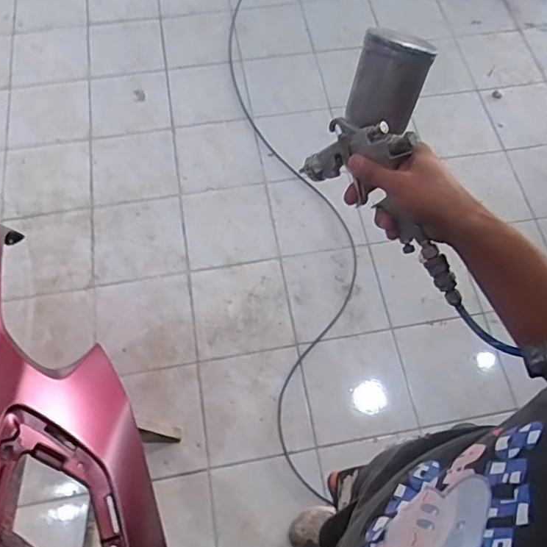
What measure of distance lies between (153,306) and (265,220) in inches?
19.14

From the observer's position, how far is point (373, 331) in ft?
5.269

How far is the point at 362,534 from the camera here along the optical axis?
0.401 m

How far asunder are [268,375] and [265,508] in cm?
37.0

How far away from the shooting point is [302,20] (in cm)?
227.5

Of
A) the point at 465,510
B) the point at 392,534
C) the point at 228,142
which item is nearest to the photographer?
the point at 465,510

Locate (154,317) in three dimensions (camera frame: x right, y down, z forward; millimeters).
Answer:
(-379, 142, 1621)

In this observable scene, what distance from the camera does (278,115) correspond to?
79.31 inches

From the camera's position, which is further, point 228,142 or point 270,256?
point 228,142

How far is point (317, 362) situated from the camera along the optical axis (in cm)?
157.0

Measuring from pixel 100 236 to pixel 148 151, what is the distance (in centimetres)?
39.4

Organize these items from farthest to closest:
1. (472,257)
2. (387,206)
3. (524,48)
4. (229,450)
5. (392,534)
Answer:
(524,48), (229,450), (387,206), (472,257), (392,534)

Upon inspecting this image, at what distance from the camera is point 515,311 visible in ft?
1.524

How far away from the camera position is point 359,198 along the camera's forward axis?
55.5cm

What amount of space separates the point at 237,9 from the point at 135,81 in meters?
0.668

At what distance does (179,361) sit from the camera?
61.50 inches

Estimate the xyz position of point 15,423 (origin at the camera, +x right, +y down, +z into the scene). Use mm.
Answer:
(-240, 140, 477)

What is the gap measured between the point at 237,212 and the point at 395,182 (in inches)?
53.44

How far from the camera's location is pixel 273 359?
1.564m

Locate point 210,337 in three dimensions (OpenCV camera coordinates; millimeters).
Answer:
(-197, 203, 1591)

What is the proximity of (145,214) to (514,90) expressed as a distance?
169.3cm

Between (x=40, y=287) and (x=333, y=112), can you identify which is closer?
(x=40, y=287)

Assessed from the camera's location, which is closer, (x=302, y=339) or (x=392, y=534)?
(x=392, y=534)
